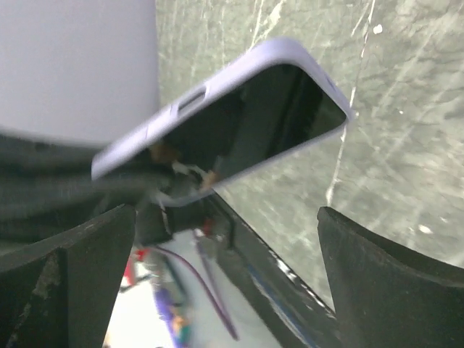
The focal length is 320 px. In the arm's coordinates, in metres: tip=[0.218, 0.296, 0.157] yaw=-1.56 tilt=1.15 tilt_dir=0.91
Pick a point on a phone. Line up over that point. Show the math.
Phone: pixel (270, 104)
Going straight down, the gripper lands at: (408, 172)
Error right in the picture ≈ 0.007 m (measured parallel to the ground, though from here the point appears left of the landing spot)
Error up in the picture ≈ 0.050 m
Picture right, in the arm's axes = (cos(yaw), sin(yaw)) = (cos(-1.56), sin(-1.56)) = (0.011, -1.000)
Picture up, in the arm's axes = (-sin(yaw), cos(yaw)) = (1.000, 0.011)
Move = error right · picture right + error up · picture up = 0.007 · (0.011, -1.000) + 0.050 · (1.000, 0.011) = (0.050, -0.006) m
Goal = tip + move = (0.218, 0.296) + (0.050, -0.006) = (0.268, 0.290) m
Distance to move = √(0.050² + (-0.006)²) = 0.050 m
Lined up to begin with (within 0.02 m)? 0.050 ≥ 0.02, so no
